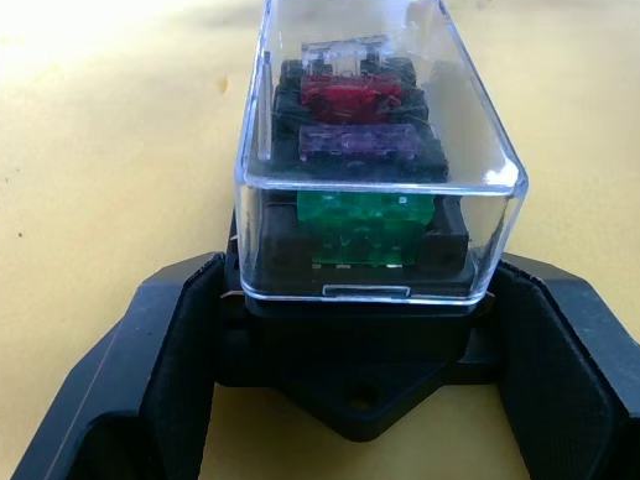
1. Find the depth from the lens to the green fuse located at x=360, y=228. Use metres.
0.070 metres
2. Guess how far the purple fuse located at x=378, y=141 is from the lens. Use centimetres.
7.5 centimetres
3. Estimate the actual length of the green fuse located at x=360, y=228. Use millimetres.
17 millimetres
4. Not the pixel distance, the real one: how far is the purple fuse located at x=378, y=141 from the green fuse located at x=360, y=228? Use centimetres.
1.5 centimetres
